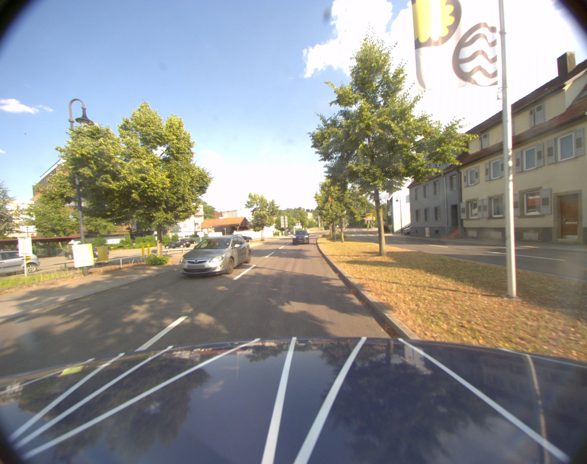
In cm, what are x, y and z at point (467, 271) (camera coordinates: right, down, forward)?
(538, 116, 641)

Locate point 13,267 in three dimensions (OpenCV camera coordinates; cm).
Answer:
(-1610, 192, 1181)

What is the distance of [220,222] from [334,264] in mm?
56101

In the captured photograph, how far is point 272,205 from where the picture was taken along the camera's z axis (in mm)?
32276

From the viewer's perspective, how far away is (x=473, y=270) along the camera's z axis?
6443 millimetres

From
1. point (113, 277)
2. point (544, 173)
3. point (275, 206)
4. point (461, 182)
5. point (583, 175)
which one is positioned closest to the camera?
point (113, 277)

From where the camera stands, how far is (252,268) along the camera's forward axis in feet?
31.2

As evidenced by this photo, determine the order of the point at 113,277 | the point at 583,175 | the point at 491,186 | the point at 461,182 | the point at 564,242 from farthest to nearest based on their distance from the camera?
the point at 461,182, the point at 491,186, the point at 564,242, the point at 583,175, the point at 113,277

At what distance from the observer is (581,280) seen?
552cm

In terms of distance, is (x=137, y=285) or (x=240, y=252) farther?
(x=240, y=252)

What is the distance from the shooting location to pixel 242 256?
30.2 feet

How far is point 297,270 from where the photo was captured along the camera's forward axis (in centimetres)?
875

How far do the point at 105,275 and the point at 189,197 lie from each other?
16.4 ft

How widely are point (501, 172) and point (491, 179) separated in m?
1.02

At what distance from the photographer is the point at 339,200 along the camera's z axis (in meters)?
19.8

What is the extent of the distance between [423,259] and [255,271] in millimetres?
7225

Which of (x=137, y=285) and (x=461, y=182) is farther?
(x=461, y=182)

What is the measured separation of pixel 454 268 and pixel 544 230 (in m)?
12.3

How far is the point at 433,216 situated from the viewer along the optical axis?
2483 cm

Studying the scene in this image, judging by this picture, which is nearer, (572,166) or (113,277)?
(113,277)

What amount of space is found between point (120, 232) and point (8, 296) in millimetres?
56298

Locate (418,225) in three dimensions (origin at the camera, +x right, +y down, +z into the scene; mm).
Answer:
(17075, -1269, 28358)

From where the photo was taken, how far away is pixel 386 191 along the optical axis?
844 centimetres
